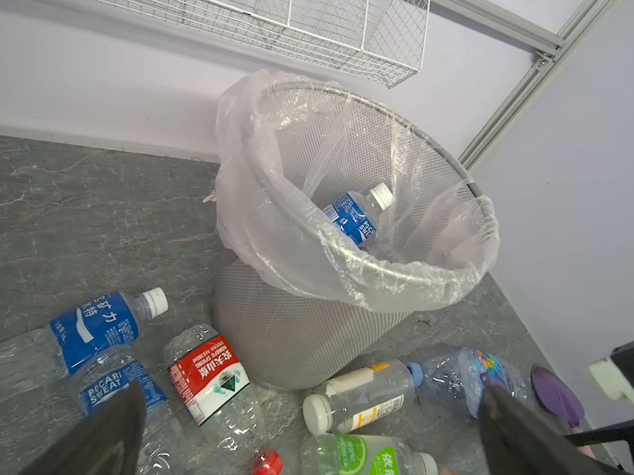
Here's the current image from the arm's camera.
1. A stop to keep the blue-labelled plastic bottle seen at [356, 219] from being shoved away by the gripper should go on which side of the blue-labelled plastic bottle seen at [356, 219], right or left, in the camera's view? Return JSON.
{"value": "right"}
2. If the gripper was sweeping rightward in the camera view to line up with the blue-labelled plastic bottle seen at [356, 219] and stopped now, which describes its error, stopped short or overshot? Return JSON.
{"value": "stopped short"}
